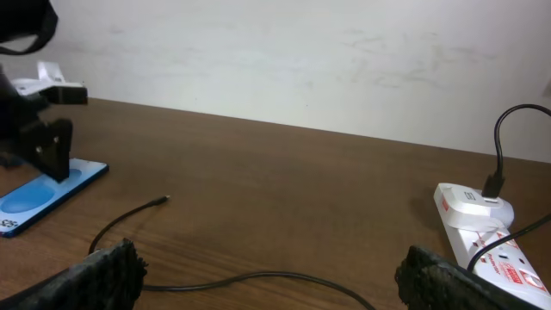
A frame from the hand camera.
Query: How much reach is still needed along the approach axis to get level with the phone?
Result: 0.224 m
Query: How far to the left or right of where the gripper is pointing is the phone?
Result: 0.312 m left
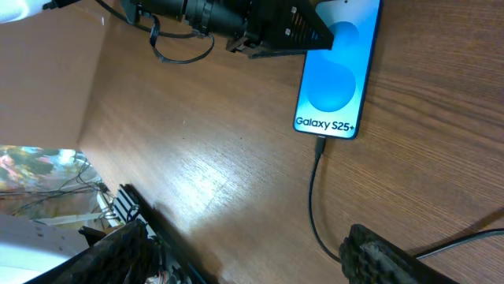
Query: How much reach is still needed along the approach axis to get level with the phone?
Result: 0.232 m
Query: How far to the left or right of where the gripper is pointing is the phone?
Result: 0.099 m right
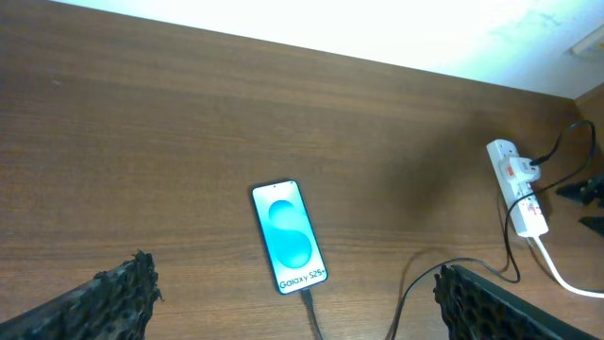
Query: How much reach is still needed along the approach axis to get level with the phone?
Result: 0.300 m
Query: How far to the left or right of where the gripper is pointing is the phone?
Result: 0.024 m left
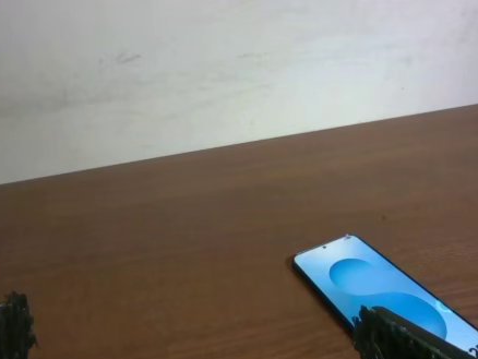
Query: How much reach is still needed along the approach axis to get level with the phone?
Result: 0.181 m
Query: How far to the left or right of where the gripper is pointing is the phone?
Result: 0.137 m right
